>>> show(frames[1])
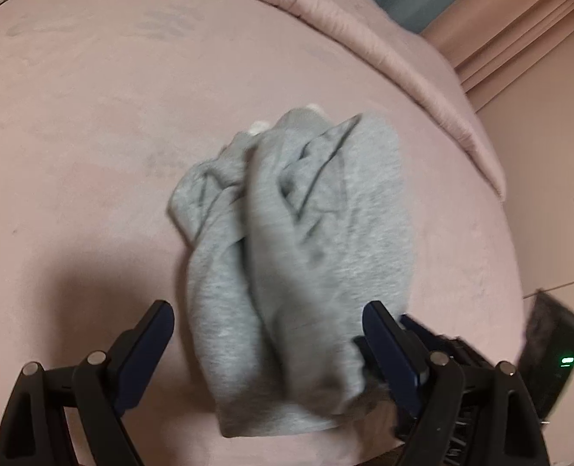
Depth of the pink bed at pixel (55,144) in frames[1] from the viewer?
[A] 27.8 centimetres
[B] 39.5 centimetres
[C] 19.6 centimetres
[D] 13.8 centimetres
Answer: D
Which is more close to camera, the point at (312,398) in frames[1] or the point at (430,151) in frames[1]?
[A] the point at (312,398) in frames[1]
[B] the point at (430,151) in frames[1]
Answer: A
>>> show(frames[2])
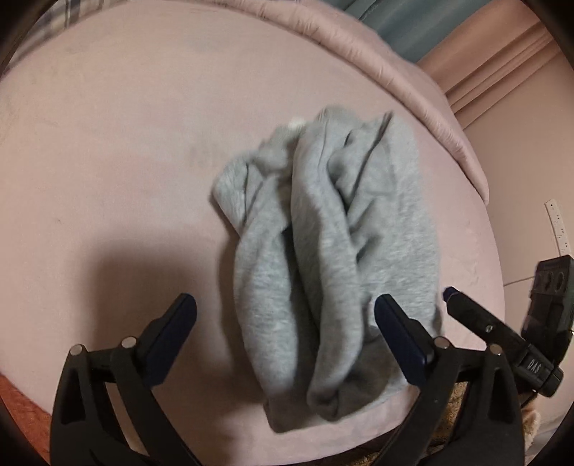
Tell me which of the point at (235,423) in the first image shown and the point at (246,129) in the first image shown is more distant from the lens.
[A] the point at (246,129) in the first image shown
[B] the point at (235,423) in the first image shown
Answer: A
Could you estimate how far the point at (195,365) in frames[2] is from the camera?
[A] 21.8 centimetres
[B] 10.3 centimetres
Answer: B
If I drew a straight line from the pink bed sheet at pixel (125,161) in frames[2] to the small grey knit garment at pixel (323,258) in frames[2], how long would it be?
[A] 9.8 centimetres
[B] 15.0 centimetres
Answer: B
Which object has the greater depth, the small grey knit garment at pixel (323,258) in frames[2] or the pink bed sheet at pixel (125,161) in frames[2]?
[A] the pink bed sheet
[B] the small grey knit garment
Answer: A
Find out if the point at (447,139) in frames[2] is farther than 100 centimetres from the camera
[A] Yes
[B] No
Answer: B
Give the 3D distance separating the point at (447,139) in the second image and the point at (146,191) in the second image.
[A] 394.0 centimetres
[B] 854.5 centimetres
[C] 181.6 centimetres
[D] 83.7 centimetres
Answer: D
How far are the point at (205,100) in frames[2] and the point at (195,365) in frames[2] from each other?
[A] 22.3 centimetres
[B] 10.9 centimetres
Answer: A
